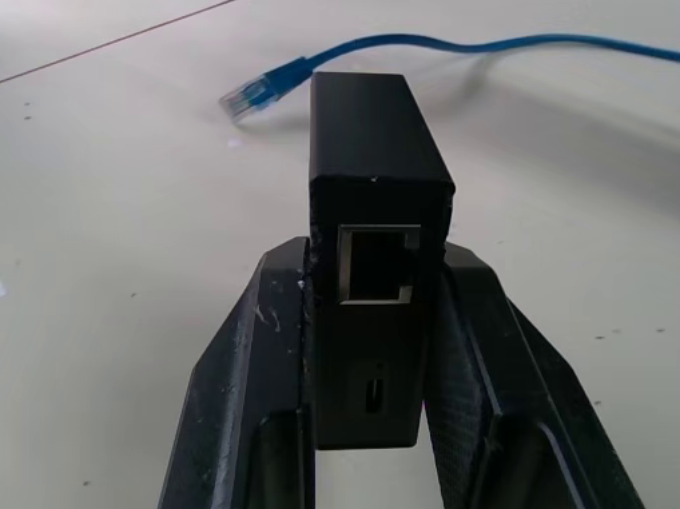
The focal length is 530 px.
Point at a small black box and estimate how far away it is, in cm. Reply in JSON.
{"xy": [382, 189], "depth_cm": 7.3}
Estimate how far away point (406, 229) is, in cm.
7.5
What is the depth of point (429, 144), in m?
0.081
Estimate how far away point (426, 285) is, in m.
0.078
